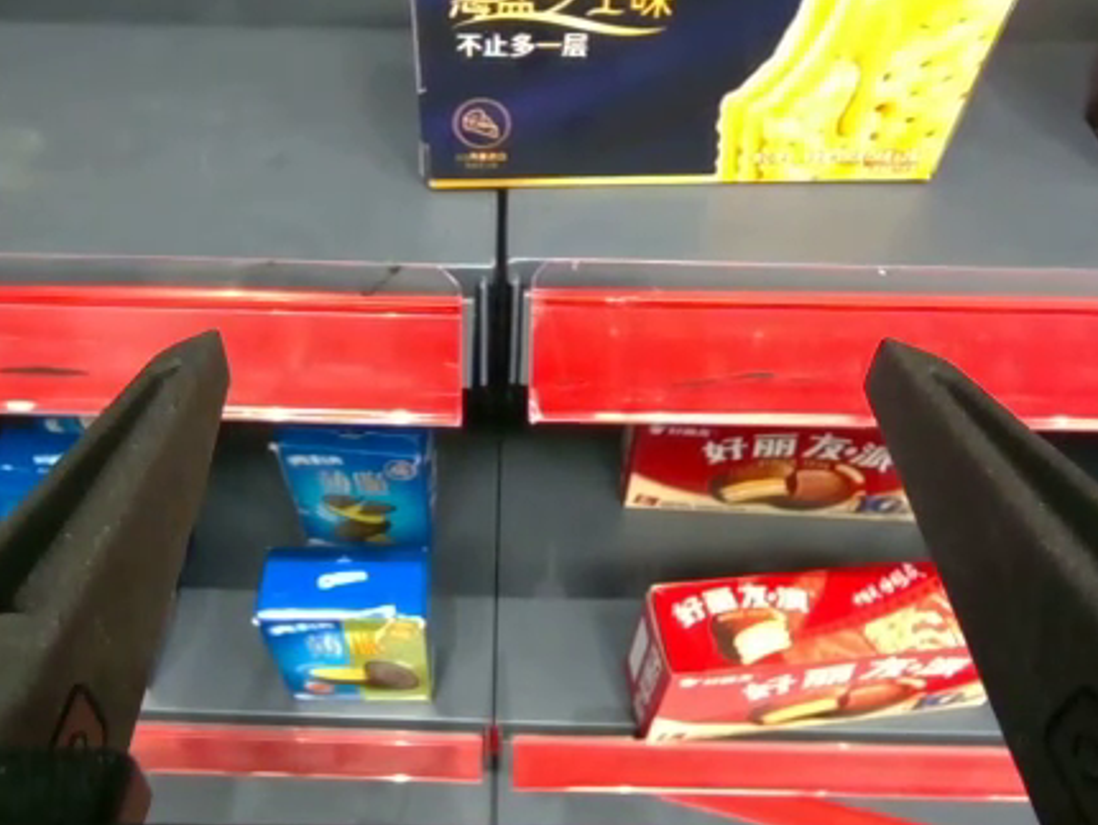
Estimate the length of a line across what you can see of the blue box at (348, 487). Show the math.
Real size ≈ 10.4 cm
Edges: (289, 487), (432, 487)
Size in the image = 432 − 289 = 143 px
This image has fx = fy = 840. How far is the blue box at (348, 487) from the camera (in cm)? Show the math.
Distance from the camera = focal length × real size ÷ size in the image = 840 × 10.4 ÷ 143 = 61.1 cm
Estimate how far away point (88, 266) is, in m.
0.25
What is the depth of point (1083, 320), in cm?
24.6
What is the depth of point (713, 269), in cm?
24.8
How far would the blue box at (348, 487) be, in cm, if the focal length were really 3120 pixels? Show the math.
Distance from the camera = focal length × real size ÷ size in the image = 3120 × 10.4 ÷ 143 = 226.9 cm
